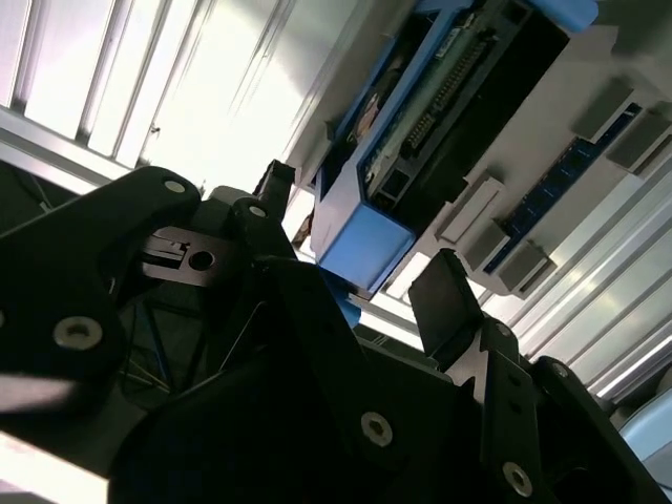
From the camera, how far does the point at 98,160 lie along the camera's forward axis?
0.278m

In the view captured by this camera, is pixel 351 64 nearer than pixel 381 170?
No

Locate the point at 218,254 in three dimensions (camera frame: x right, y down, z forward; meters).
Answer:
(-0.029, 0.001, 0.105)

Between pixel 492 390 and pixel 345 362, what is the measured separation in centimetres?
3.7

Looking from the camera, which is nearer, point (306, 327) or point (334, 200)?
point (306, 327)

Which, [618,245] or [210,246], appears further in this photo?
[618,245]

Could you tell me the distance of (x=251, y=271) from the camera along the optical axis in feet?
0.314

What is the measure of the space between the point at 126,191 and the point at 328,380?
0.060m

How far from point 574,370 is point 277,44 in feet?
1.249

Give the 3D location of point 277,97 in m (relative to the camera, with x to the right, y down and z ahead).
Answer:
(-0.036, -0.097, 0.264)

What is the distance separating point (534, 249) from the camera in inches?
11.93

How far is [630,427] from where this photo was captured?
373 millimetres

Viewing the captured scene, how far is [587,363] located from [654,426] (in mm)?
75

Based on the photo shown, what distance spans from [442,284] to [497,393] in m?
0.059

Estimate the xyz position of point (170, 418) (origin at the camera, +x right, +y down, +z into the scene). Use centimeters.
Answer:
(-2.4, 2.5, 6.1)

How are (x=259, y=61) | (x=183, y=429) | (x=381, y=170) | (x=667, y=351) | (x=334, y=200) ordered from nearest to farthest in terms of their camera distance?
(x=183, y=429), (x=381, y=170), (x=334, y=200), (x=259, y=61), (x=667, y=351)

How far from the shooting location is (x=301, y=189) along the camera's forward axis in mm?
291

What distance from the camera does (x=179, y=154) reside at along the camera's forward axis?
0.281m

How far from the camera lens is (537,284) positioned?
30.4cm

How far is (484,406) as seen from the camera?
0.281ft

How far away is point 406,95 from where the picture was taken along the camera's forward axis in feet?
0.494

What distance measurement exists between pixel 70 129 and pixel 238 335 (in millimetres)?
251

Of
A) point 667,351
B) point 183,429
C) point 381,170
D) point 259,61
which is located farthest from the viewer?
point 667,351
